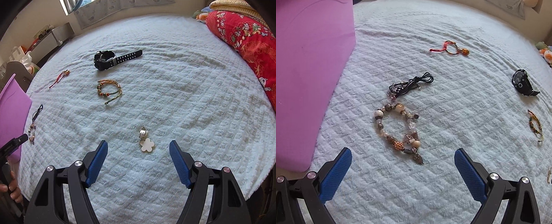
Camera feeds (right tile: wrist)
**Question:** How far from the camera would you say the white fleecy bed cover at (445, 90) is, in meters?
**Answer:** 0.204 m

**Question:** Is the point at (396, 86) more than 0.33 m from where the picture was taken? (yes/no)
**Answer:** No

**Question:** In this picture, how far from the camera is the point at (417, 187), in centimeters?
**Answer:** 12.7 cm

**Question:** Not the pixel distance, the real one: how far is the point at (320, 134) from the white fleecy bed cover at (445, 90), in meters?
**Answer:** 0.204 m

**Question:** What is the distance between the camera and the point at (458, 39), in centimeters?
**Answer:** 31.6 cm

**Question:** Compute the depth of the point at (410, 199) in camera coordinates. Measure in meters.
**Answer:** 0.119 m

